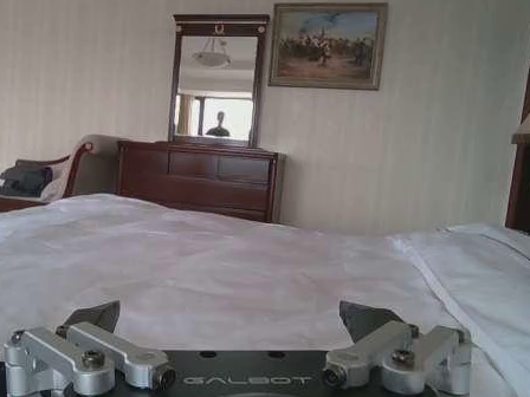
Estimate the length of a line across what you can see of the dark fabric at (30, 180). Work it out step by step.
True size: about 38.5 cm
Edges: (0, 179), (50, 181)
Size in pixels = sqrt((50 - 0)^2 + (181 - 179)^2) = 50 px
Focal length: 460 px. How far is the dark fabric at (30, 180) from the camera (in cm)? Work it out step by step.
Distance = focal length * true size / size in pixels = 460 * 38.5 / 50 = 354.2 cm
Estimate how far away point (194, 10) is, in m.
3.63
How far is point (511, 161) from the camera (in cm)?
313.9
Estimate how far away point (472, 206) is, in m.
3.23
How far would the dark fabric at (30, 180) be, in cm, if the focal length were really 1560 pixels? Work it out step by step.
Distance = focal length * true size / size in pixels = 1560 * 38.5 / 50 = 1201.2 cm
